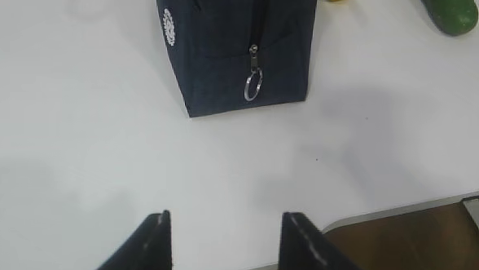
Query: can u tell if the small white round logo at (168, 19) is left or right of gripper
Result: left
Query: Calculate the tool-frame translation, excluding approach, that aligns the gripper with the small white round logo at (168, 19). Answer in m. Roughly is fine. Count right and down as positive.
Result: (-0.05, -0.04)
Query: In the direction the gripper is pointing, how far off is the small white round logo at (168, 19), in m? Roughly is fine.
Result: 0.32
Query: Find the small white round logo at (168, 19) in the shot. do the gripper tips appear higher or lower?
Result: lower
